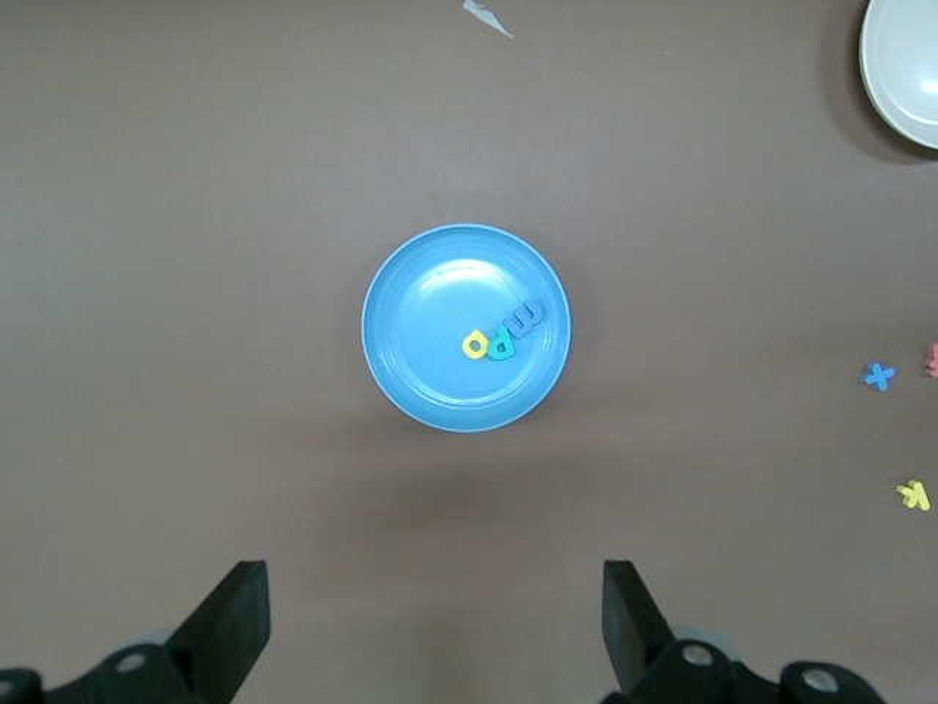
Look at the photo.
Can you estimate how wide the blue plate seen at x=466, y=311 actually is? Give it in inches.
Something like 7.8 inches.
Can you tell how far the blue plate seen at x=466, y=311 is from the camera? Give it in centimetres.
Roughly 55.5 centimetres from the viewpoint.
